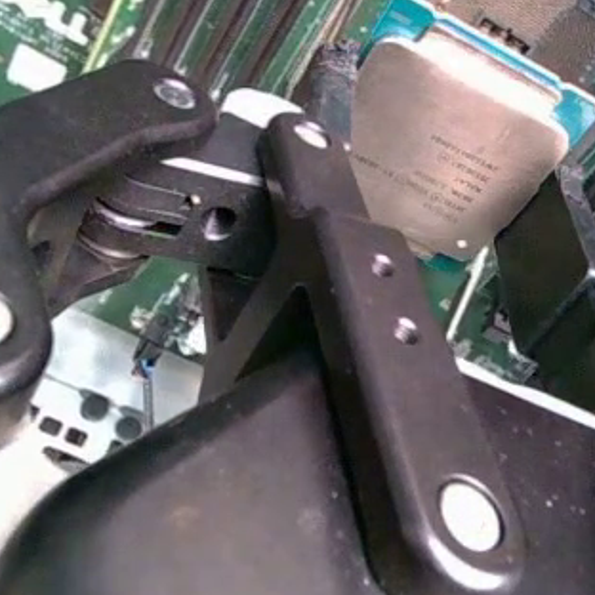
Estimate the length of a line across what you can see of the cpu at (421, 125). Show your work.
Actual span ≈ 4.2 cm
Opposite edges: (355, 87), (537, 192)
Span in pixels = √((537 − 355)² + (192 − 87)²) = 210 px
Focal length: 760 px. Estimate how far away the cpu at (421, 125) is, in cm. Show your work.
Distance from the camera = focal length × actual span / span in pixels = 760 × 4.2 / 210 = 15.2 cm
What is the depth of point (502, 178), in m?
0.149
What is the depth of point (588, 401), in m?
0.104
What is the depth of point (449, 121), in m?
0.142
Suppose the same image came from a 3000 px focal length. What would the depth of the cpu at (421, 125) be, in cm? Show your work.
Distance from the camera = focal length × actual span / span in pixels = 3000 × 4.2 / 210 = 60.0 cm
